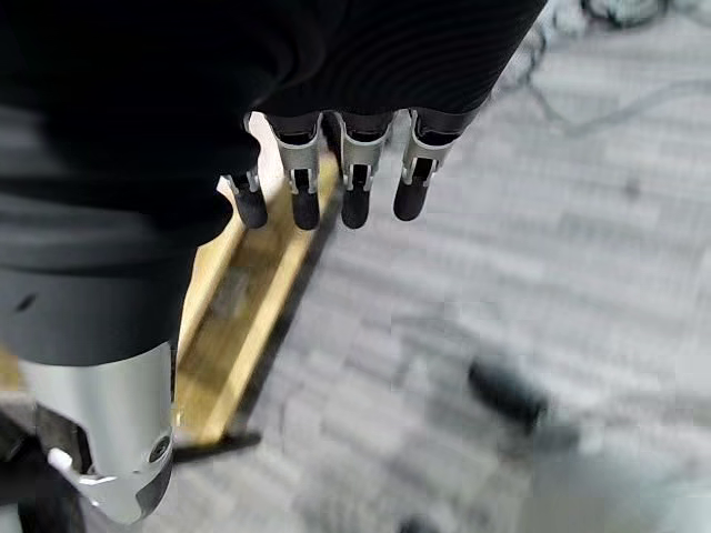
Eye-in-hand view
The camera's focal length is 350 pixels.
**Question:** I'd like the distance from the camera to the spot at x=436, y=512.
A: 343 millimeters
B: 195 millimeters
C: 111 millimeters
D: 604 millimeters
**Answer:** D

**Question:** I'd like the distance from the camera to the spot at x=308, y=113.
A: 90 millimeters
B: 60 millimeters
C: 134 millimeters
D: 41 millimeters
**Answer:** A

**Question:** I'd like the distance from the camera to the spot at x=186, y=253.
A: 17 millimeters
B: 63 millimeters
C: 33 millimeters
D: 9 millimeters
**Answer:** B

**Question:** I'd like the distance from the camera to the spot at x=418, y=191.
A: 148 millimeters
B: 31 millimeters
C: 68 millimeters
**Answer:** A

